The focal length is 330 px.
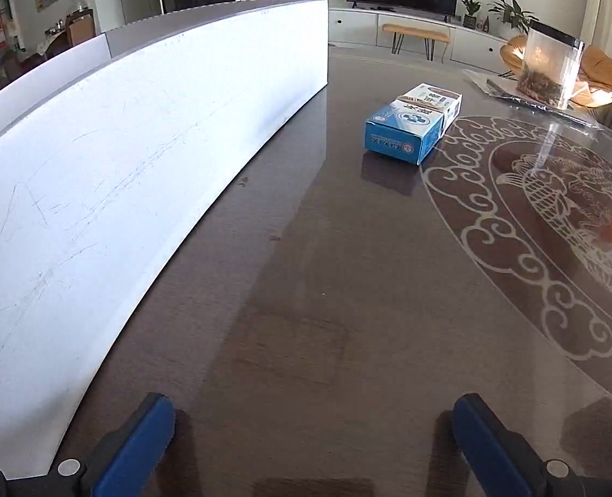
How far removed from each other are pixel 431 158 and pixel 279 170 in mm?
108

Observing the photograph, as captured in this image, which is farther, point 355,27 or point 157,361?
point 355,27

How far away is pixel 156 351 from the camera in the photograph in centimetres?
12.4

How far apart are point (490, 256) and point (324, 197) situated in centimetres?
9.7

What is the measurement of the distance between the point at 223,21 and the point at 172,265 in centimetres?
12.8

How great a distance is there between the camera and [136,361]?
120 mm

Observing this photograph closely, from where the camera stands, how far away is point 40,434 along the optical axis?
0.080 metres

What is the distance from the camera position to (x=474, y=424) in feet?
0.271

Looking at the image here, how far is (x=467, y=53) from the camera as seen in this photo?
6.866ft

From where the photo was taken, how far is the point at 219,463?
0.306 ft

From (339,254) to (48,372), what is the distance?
5.32 inches

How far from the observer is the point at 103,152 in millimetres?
100

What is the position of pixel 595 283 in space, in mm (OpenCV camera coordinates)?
(174, 12, 144)

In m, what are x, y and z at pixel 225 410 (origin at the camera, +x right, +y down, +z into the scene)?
(-0.029, 0.057, 0.107)

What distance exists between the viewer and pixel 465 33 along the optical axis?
1.994 meters

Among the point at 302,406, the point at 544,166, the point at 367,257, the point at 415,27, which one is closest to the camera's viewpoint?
the point at 302,406

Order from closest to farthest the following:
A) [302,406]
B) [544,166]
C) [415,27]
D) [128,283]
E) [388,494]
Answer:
[388,494]
[302,406]
[128,283]
[544,166]
[415,27]

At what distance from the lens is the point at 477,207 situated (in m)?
0.185

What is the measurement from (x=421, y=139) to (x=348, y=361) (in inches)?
5.79

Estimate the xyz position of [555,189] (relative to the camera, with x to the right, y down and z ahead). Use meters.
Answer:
(0.197, -0.056, 0.209)

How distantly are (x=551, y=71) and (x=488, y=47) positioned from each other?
2422 millimetres

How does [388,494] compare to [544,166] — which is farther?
[544,166]

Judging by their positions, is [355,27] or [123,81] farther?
[355,27]
